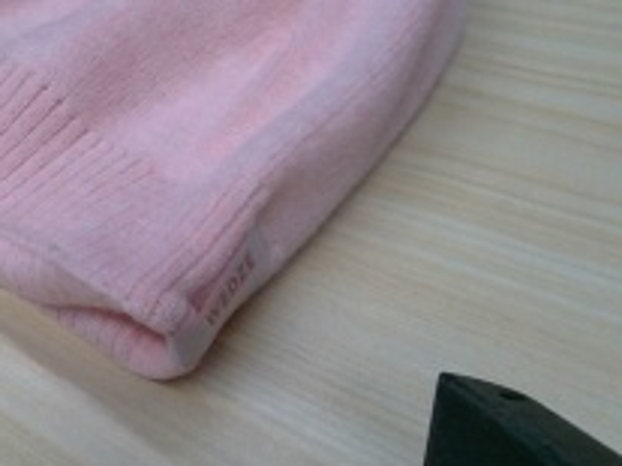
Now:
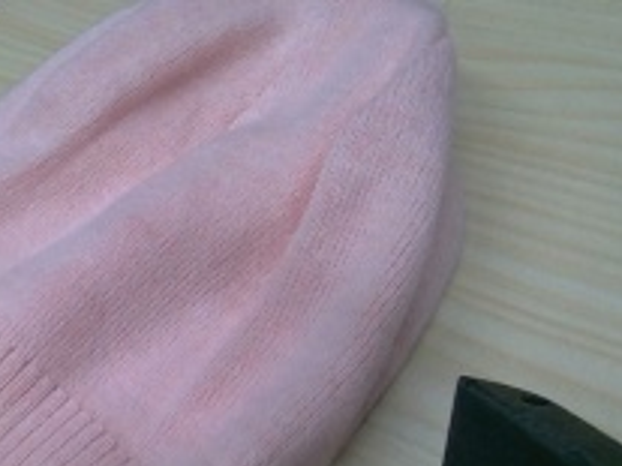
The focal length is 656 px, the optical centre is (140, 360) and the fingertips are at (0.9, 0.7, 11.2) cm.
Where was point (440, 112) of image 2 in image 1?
out of view
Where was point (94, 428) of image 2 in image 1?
[128, 159]
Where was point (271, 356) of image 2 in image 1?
[299, 86]
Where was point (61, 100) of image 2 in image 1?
out of view
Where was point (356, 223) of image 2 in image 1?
out of view
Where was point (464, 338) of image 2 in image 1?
[473, 92]
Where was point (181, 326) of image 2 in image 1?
[207, 77]
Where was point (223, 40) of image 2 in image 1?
out of view
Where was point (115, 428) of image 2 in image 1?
[149, 158]
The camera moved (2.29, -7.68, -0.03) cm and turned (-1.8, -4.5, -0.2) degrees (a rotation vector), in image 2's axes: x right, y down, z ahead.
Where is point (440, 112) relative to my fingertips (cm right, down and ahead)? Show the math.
Match in image 1: out of view, so can't triangulate
Estimated depth ≈ 17.0 cm
Right of the camera = (x - centre x) * depth / focal length = (440 - 140) * 17.0 / 656 = 7.8 cm
Down from the camera = (y - centre y) * depth / focal length = (112 - 360) * 17.0 / 656 = -6.4 cm
From the fingertips = (right, down, depth) - fingertips = (7.8, -6.4, 17.0) - (0.9, 0.7, 11.2) = (6.9, -7.1, 5.8) cm
Would closing now pinch that exact spot? no
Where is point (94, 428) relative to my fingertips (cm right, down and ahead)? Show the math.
Match in image 1: (128, 159)
Lens distortion: small
Without the rotation = (128, 159) rotated by (1.8, 4.5, 0.2) degrees = (180, 136)
Disparity in y = 136 - 428 = -292 px
Pixels from centre = 136 - 360 = -224 px
Depth = (focal length * move down - pixels from centre * move ahead) / disparity = (656 * (-7.68) - (-224) * (-0.03)) / (-292) = (-5038.08 - 6.72) / (-292) = -5044.8 / (-292) = 17.3 cm
Right of the camera = (x - centre x) * depth / focal length = (94 - 140) * 17.3 / 656 = -1.2 cm
Down from the camera = (y - centre y) * depth / focal length = (428 - 360) * 17.3 / 656 = 1.8 cm
From the fingertips = (right, down, depth) - fingertips = (-1.2, 1.8, 17.3) - (0.9, 0.7, 11.2) = (-2.1, 1.1, 6.1) cm
Would closing now pinch that exact spot? no
